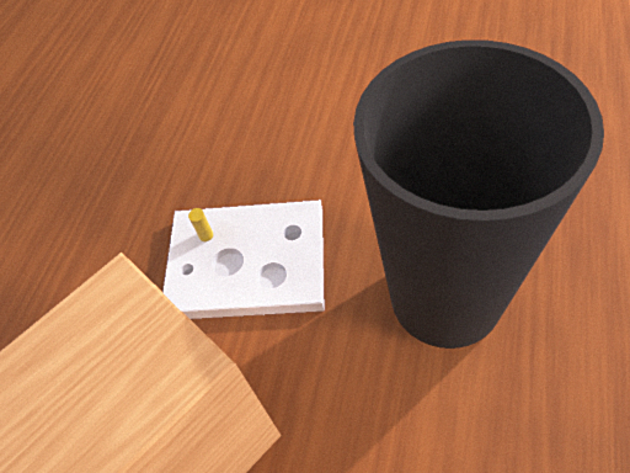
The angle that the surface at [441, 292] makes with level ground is 85 deg.
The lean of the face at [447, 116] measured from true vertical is 5 deg.
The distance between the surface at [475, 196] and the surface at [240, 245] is 11 centimetres.
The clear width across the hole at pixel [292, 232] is 1 centimetre.
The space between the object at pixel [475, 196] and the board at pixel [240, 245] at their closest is 3 centimetres.
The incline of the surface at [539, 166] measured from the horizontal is 84 deg.
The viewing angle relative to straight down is 33 deg.
